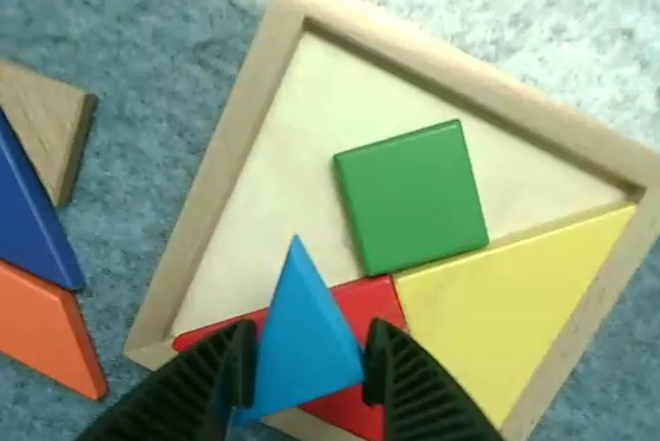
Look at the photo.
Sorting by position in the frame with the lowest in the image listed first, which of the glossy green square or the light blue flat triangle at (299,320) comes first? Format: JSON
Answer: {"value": "the light blue flat triangle"}
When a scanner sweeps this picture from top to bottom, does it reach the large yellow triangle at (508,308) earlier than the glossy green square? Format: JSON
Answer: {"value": "no"}
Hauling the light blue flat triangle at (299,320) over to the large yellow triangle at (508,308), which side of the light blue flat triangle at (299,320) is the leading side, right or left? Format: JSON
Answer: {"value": "right"}
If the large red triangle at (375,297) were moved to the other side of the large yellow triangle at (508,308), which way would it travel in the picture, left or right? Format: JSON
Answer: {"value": "right"}
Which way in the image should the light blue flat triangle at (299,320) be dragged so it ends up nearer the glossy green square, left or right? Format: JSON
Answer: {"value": "right"}
